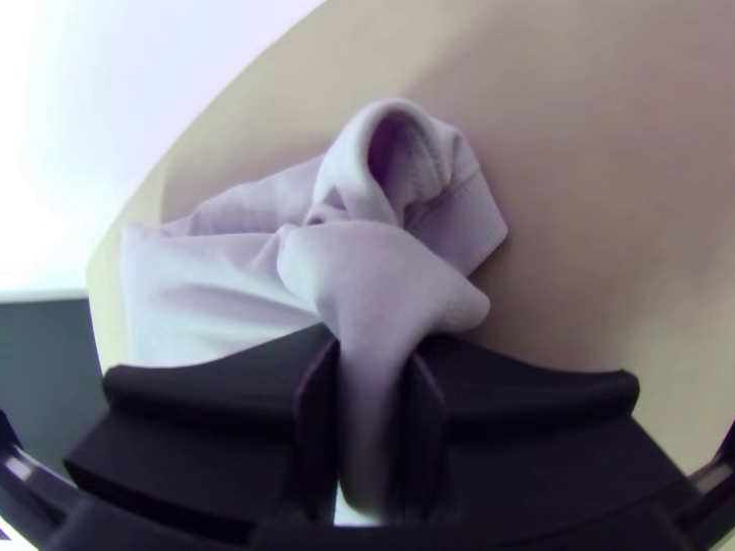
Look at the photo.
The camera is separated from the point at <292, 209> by 5.3 inches.
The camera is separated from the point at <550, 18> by 2.9 inches.
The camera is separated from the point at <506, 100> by 3.5 inches.
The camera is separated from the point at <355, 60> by 4.6 inches.
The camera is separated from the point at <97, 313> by 19.5 inches.
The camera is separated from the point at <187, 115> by 8.0 inches.
